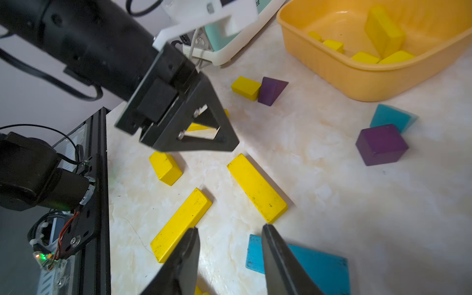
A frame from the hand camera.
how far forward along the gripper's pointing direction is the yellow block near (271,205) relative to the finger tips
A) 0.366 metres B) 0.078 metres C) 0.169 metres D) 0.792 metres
B
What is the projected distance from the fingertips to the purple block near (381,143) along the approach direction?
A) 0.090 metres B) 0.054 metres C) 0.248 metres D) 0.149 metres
A
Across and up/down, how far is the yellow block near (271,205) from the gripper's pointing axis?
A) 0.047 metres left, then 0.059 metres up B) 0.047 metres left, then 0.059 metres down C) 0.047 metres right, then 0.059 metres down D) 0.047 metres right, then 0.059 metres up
C
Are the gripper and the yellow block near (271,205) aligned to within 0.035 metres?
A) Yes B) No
B
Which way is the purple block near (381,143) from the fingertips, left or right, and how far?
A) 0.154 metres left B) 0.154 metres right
B
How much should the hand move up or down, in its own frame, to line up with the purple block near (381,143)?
0.010 metres up.
